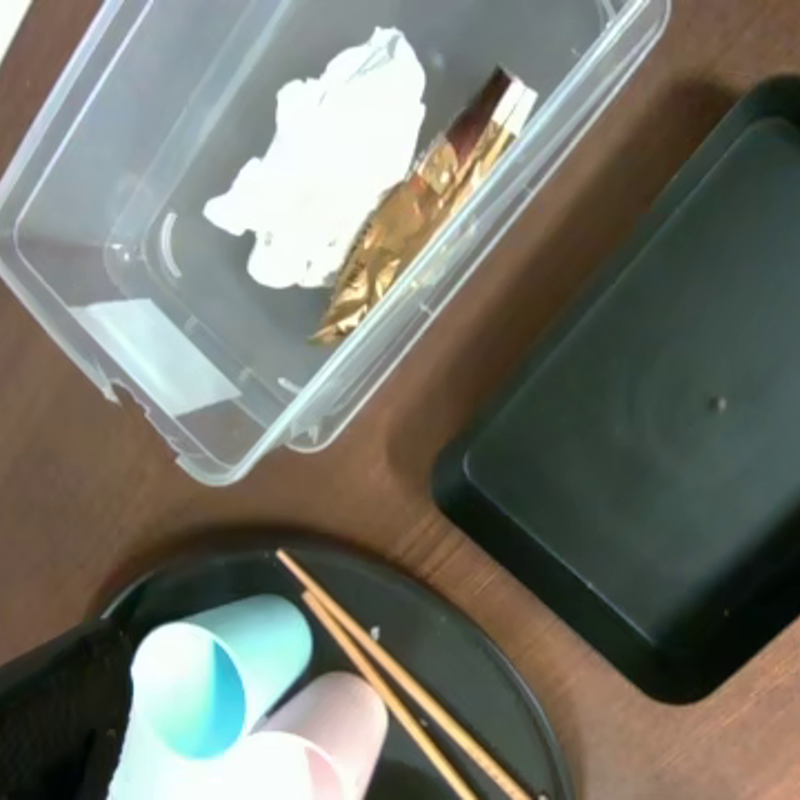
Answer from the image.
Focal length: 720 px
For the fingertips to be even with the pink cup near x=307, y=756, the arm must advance 0.216 m.
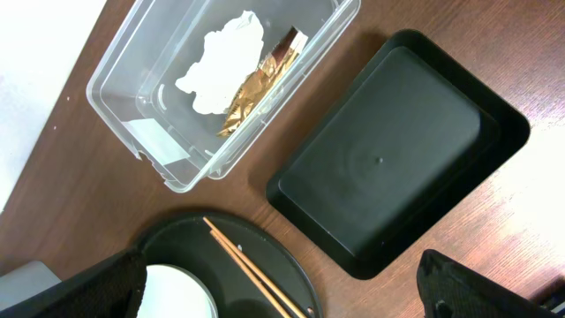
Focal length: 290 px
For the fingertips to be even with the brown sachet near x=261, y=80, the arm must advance 0.309 m.
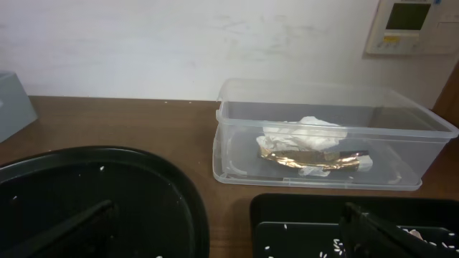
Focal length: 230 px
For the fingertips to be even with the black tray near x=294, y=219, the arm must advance 0.147 m.
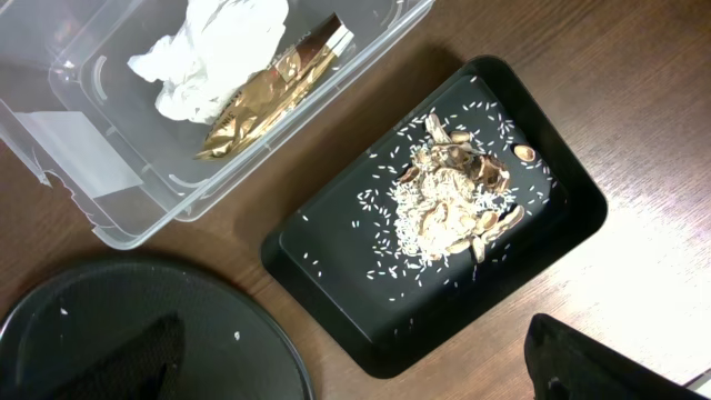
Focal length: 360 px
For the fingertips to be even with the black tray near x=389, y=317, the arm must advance 0.224 m.
